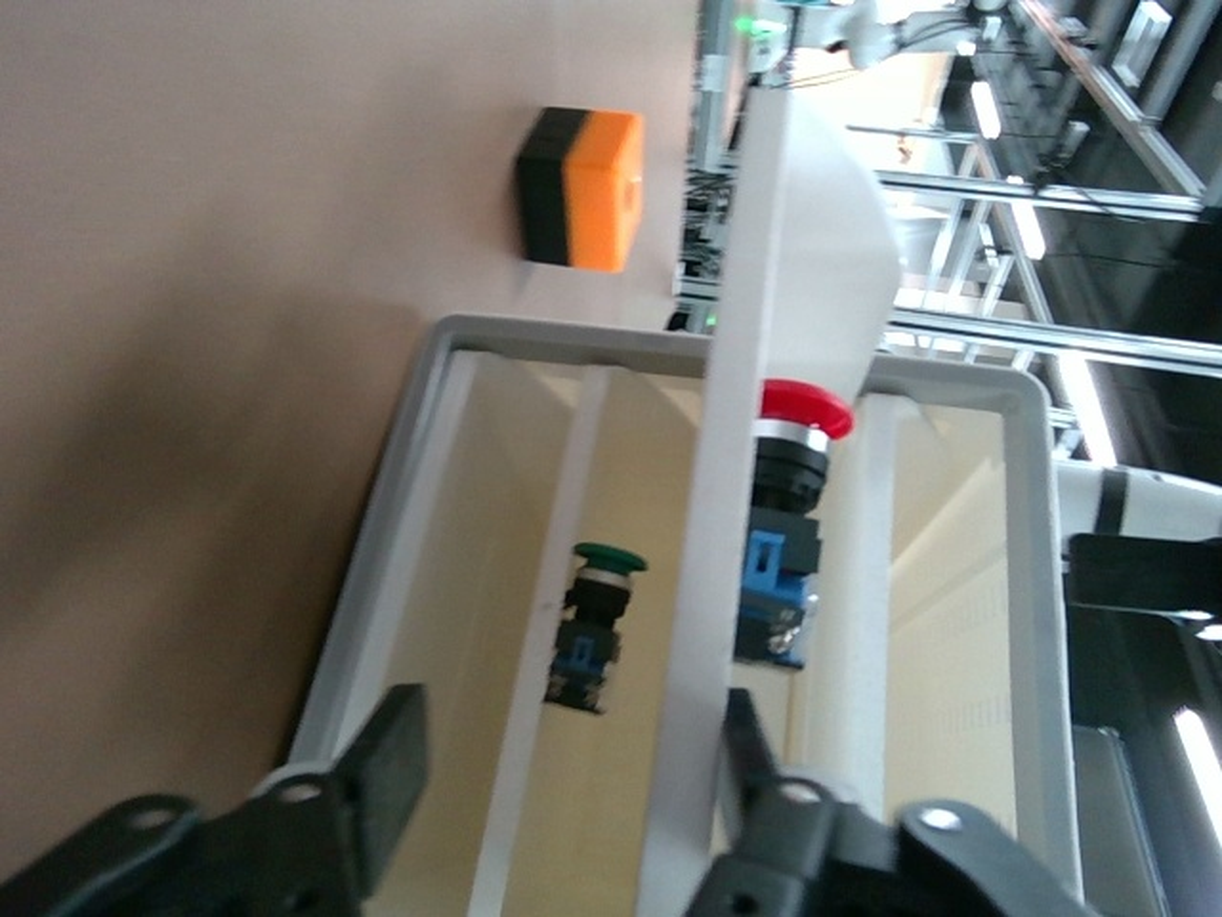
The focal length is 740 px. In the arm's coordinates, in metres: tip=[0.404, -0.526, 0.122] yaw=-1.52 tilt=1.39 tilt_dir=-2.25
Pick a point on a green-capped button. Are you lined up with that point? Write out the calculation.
Green-capped button: pixel (596, 629)
Going straight down, the gripper lands at: (68, 632)
Gap right in the image ≈ 0.115 m
Gap up in the image ≈ -0.143 m
Image right, in the arm's axes = (cos(yaw), sin(yaw)) = (cos(-1.52), sin(-1.52)) = (0.051, -0.999)
Image up, in the arm's axes = (-sin(yaw), cos(yaw)) = (0.999, 0.051)
Move = gap right × image right + gap up × image up = 0.115 × (0.051, -0.999) + (-0.143) × (0.999, 0.051) = (-0.137, -0.122) m
Goal = tip + move = (0.404, -0.526) + (-0.137, -0.122) = (0.267, -0.648) m
Distance to move = √((-0.137)² + (-0.122)²) = 0.183 m
Lined up (within 0.02 m)? 0.183 ≥ 0.02, so no
